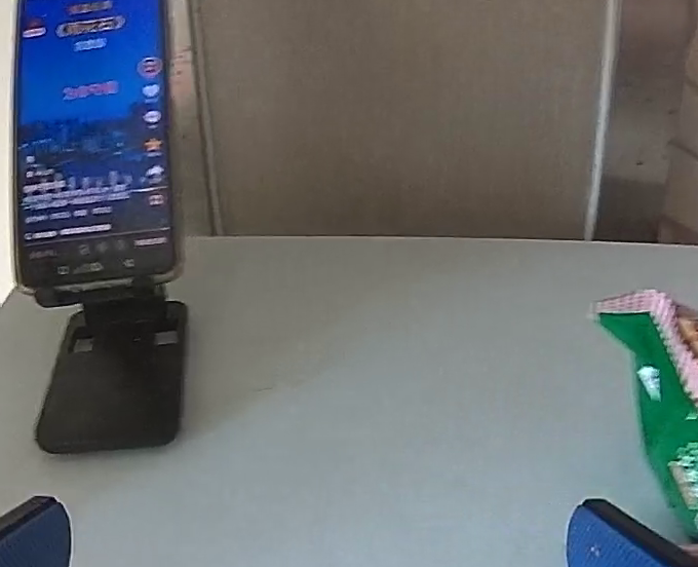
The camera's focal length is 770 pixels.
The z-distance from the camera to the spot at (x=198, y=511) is 0.288m.
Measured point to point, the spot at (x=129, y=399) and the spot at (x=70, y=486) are 0.052m apart.
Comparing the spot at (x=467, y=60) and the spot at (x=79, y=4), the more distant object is the spot at (x=467, y=60).
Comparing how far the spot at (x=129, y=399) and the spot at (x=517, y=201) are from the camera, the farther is the spot at (x=517, y=201).
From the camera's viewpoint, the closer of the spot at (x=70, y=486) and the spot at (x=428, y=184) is the spot at (x=70, y=486).
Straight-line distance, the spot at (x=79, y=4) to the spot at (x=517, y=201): 0.336m.
